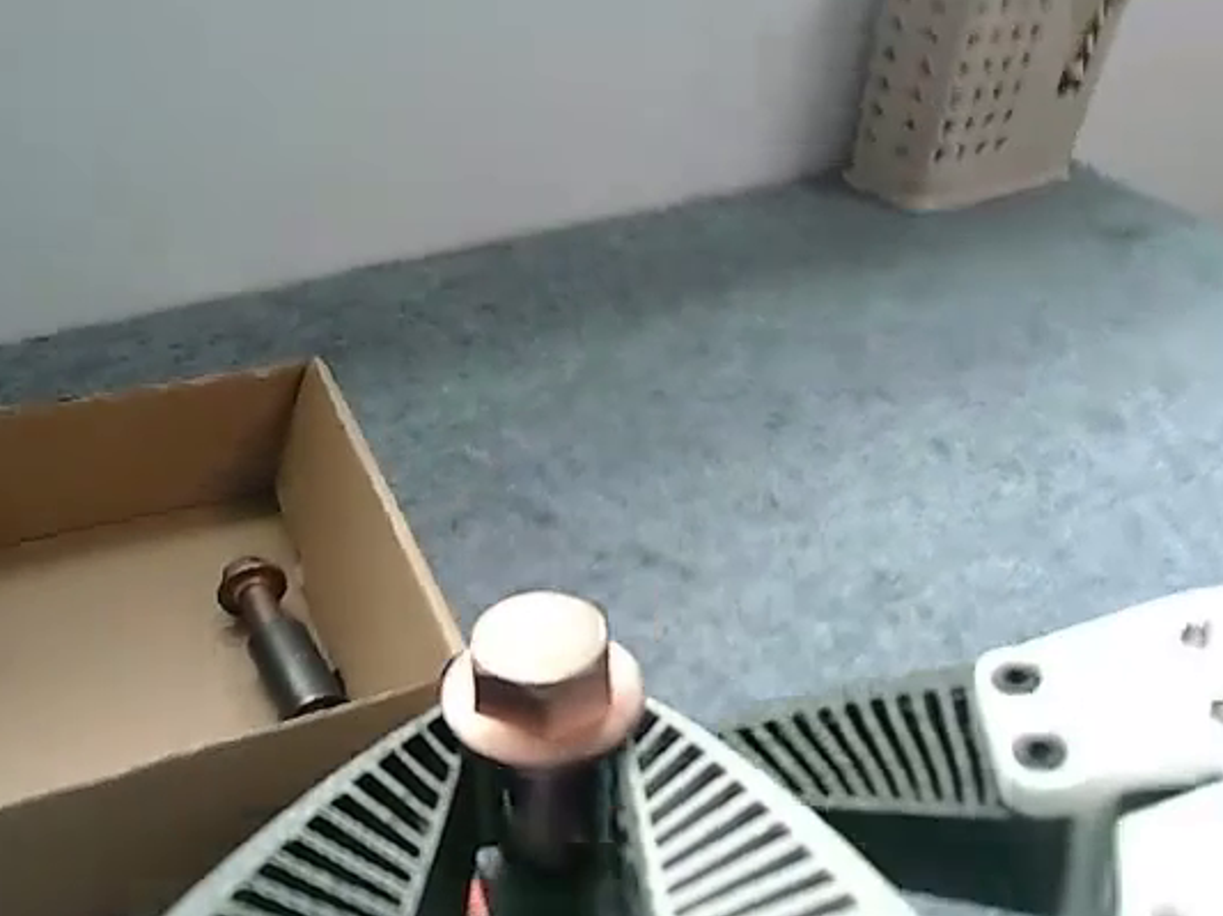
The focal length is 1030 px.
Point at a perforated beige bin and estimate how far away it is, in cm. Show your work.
Position in the image: (974, 92)
Edges: (859, 104), (1088, 104)
Size in pixels = 1088 - 859 = 229 px
Real size ≈ 13.0 cm
Distance from the camera = focal length × real size / size in pixels = 1030 × 13.0 / 229 = 58.5 cm
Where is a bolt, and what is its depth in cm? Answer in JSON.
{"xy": [538, 669], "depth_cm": 10.1}
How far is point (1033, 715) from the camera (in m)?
0.113
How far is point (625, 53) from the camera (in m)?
0.508
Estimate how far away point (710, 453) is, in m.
0.396
